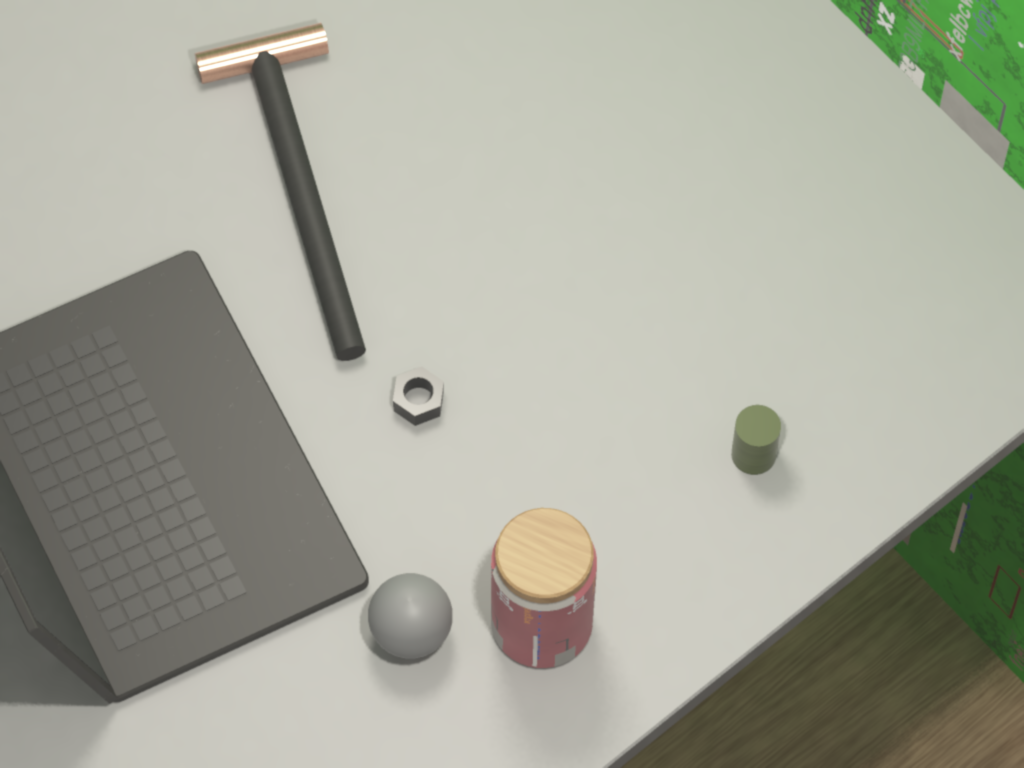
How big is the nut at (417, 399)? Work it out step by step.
Physical span ≈ 4.9 cm
Edge pixels: (414, 425), (422, 367)
Span in the image = √((422 - 414)² + (425 - 367)²) = 59 px
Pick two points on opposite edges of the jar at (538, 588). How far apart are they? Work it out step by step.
Physical span ≈ 7.9 cm
Edge pixels: (491, 588), (595, 588)
Span in the image = 595 - 491 = 104 px
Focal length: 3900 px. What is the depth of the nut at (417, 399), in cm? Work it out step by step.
Distance = focal length · physical span / span in the image = 3900 · 4.9 / 59 = 323.9 cm
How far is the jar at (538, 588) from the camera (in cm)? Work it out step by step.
Distance = focal length · physical span / span in the image = 3900 · 7.9 / 104 = 296.2 cm
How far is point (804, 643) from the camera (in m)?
3.978
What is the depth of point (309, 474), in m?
3.125
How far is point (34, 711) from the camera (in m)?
3.049
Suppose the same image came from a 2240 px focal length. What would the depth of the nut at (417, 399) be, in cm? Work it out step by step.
Distance = focal length · physical span / span in the image = 2240 · 4.9 / 59 = 186.0 cm
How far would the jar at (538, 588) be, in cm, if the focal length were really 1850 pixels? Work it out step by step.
Distance = focal length · physical span / span in the image = 1850 · 7.9 / 104 = 140.5 cm
